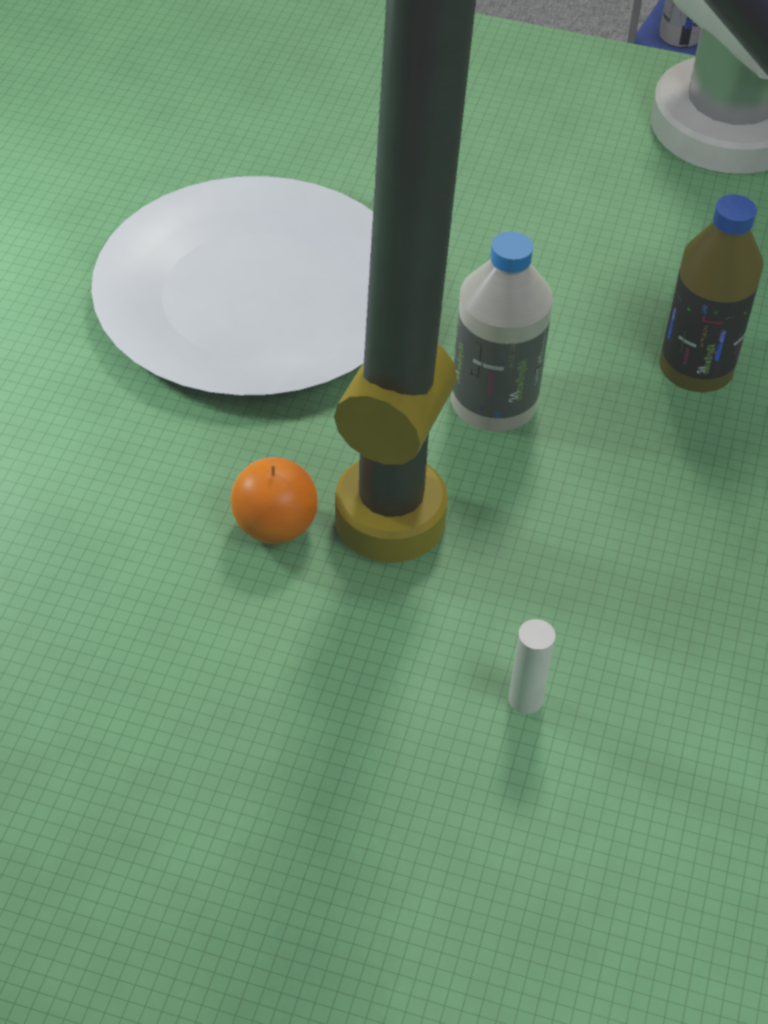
> How far apart, point to point, are the cylinder at (531, 666) and the bottle at (713, 299)?
A) 0.05 m
B) 0.35 m
C) 0.18 m
D) 0.09 m
B)
> Say the depth of the bottle at (713, 299).
A) 1.96 m
B) 1.22 m
C) 0.76 m
D) 3.16 m
B)
> how far apart point (688, 1) and the plate at (240, 285)
A) 0.11 m
B) 0.22 m
C) 0.47 m
C)
> Are the camera and the cylinder at (531, 666) separated by more than 2 m?
A) No
B) Yes
A)
> How far is the plate at (240, 285) from where the picture was taken?
A) 1.36 m
B) 2.77 m
A)
